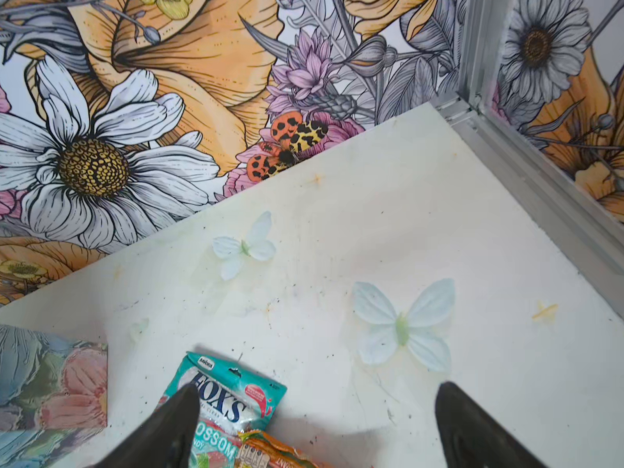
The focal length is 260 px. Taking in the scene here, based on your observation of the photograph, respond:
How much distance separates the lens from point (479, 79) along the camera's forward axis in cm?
40.2

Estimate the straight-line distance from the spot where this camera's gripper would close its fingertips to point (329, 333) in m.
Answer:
0.199

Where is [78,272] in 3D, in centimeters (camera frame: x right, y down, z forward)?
(-44.2, 6.8, 50.4)

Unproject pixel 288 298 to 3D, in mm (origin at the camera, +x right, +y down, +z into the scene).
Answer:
(-29, 77, 322)

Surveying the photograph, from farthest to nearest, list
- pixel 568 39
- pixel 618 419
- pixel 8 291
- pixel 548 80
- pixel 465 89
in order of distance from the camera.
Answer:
1. pixel 8 291
2. pixel 465 89
3. pixel 548 80
4. pixel 568 39
5. pixel 618 419

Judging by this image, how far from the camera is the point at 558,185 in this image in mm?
316

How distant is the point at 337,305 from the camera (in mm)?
296

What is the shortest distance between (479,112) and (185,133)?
17.02 inches

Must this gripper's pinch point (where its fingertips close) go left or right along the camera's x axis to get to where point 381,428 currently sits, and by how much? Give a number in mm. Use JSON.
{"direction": "right", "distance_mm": 61}

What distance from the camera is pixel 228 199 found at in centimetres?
45.9

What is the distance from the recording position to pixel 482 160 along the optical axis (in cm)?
33.4

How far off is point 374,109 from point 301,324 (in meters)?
0.334

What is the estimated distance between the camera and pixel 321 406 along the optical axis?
0.250 meters

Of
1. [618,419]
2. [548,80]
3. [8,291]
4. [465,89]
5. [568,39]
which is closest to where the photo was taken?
[618,419]

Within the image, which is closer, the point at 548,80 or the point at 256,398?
the point at 256,398

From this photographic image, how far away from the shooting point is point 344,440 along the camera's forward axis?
0.753 ft

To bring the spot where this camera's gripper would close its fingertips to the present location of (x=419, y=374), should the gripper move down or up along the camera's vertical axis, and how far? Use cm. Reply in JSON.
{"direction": "down", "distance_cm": 6.8}

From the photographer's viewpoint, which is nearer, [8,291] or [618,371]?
[618,371]

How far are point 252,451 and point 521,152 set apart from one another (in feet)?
1.473

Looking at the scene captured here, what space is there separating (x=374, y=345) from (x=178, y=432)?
0.720 feet

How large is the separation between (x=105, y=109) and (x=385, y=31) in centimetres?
36.8

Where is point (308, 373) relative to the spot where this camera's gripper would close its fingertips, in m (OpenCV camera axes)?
(-0.005, 0.083, 0.178)

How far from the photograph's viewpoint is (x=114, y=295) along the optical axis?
43.6cm

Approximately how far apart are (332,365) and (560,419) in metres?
0.186

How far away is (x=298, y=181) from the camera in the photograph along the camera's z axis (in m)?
0.422

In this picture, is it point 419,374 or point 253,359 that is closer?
point 419,374

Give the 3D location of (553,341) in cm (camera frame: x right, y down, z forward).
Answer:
(20.7, 8.6, 21.5)
